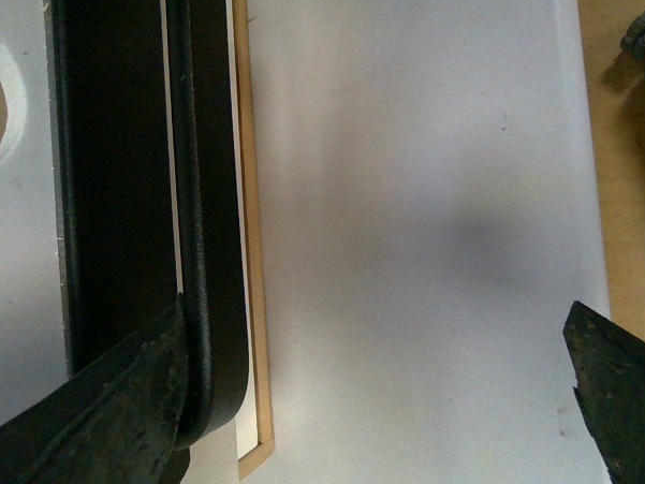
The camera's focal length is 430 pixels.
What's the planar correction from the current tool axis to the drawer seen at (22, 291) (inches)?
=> About 3.2 inches left and 0.4 inches up.
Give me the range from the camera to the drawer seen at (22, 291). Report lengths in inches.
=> About 3.8 inches from the camera.
